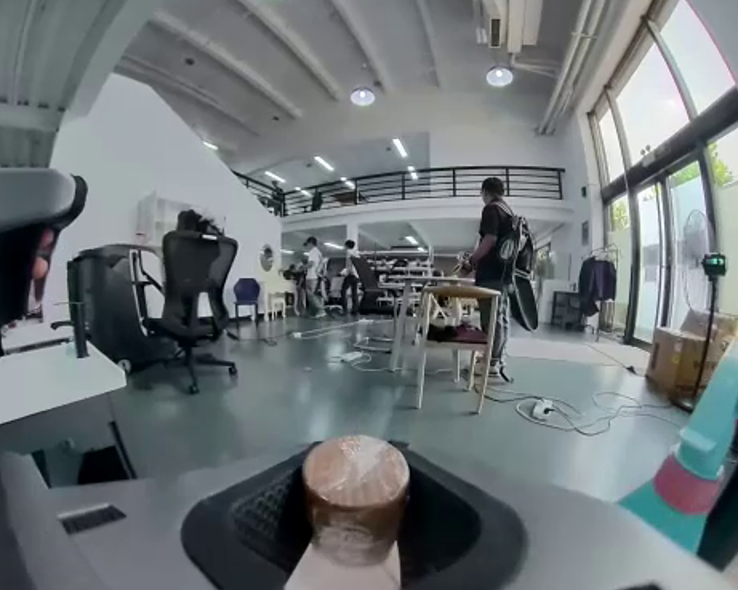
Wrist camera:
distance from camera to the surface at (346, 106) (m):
5.80
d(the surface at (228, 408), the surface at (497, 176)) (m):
6.68
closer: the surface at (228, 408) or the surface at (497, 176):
surface at (228, 408)
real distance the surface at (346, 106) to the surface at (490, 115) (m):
3.74
